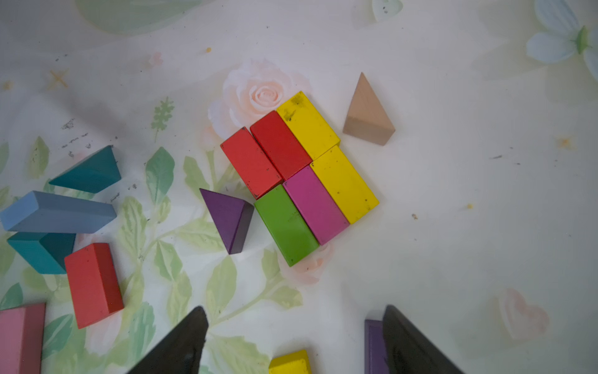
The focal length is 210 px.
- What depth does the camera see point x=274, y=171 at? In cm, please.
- Around 18.4 cm
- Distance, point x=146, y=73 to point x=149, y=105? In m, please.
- Around 0.038 m
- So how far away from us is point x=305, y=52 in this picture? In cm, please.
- Around 21.9 cm
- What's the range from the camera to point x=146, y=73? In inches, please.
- Around 9.0 in
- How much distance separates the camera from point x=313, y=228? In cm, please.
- Around 17.3 cm
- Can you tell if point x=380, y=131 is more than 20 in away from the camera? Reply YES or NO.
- NO
